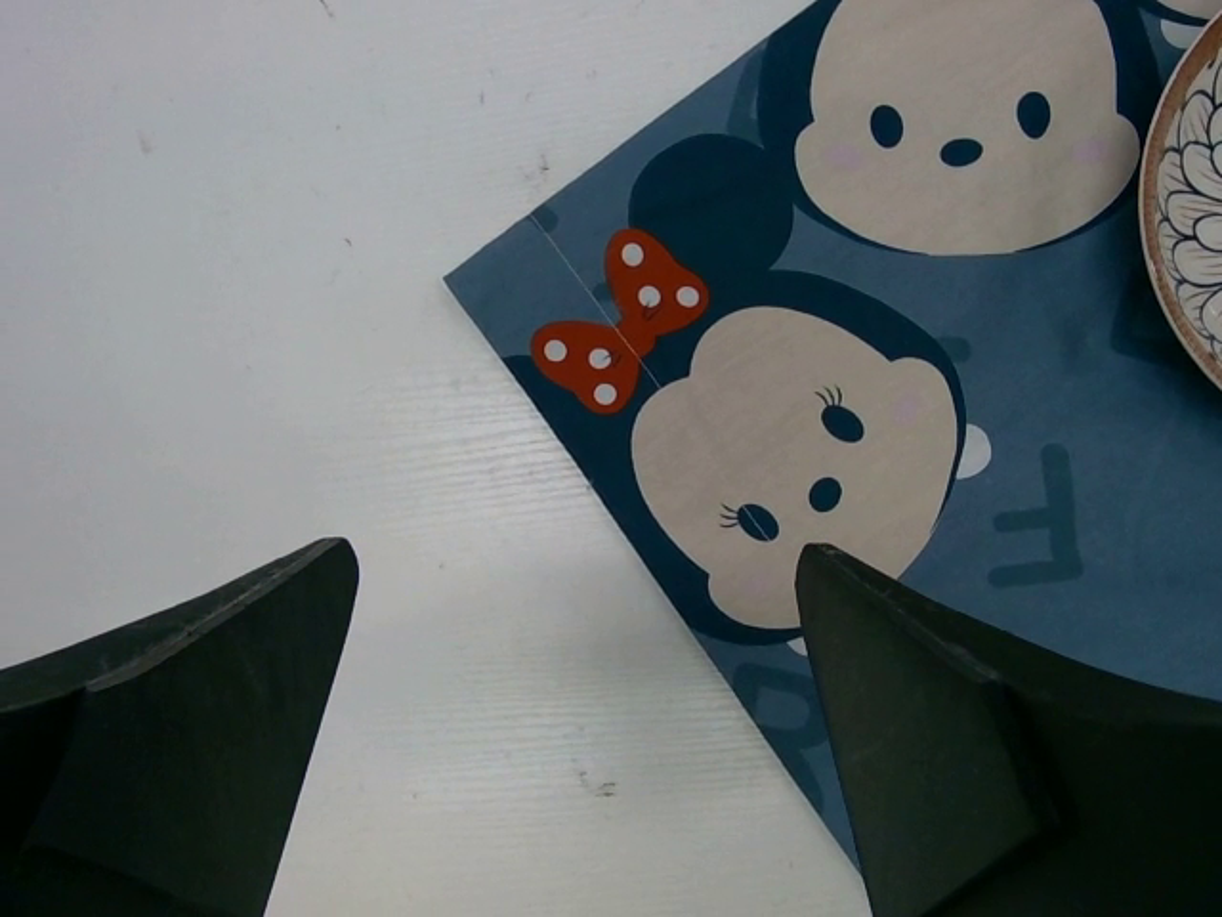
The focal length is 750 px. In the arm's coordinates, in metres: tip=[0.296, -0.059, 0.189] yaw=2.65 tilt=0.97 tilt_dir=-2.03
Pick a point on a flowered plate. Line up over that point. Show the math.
Flowered plate: at (1180, 170)
Spot straight below the gripper: (614, 544)
Error right in the image ≈ 0.230 m
Error up in the image ≈ 0.149 m
Image right, in the arm's axes = (cos(yaw), sin(yaw)) = (cos(2.65), sin(2.65)) = (-0.882, 0.472)
Image up, in the arm's axes = (-sin(yaw), cos(yaw)) = (-0.472, -0.882)
Move = error right × image right + error up × image up = 0.230 × (-0.882, 0.472) + 0.149 × (-0.472, -0.882) = (-0.273, -0.023) m
Target = tip + move = (0.296, -0.059) + (-0.273, -0.023) = (0.023, -0.082) m
Length of the move = √((-0.273)² + (-0.023)²) = 0.274 m
Lined up already (within 0.02 m)? 0.274 ≥ 0.02, so no
